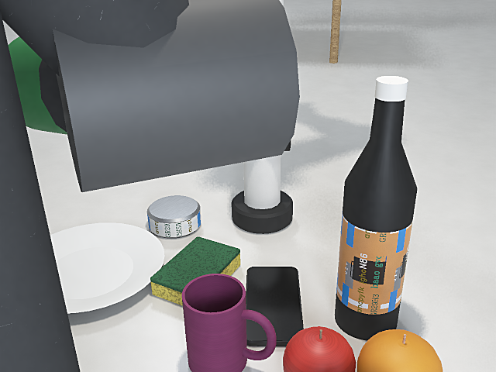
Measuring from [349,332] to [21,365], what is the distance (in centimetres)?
45.8

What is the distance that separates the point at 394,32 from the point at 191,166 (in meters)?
2.145

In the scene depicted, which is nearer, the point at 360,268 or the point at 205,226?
the point at 360,268

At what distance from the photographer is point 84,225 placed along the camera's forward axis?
814 mm

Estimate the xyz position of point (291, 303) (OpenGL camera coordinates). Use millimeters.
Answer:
(56, -149, -659)

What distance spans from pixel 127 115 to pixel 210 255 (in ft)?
1.683

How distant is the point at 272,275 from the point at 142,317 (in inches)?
7.10

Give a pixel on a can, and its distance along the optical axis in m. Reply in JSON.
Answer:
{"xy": [173, 216], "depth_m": 0.804}

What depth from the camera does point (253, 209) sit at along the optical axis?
0.819 m

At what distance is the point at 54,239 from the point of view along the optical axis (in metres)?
0.786

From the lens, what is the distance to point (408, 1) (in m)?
2.981

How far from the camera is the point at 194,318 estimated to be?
1.728 feet

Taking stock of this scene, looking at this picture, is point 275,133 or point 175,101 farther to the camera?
point 275,133

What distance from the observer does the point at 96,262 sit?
753 mm

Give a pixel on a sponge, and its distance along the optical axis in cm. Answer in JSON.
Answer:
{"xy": [194, 266], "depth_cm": 69.8}

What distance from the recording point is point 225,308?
59.3cm

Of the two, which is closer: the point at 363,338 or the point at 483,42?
the point at 363,338

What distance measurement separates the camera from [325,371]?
19.66 inches

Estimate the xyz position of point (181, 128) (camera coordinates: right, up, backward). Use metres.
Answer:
(-0.030, 0.026, -0.238)
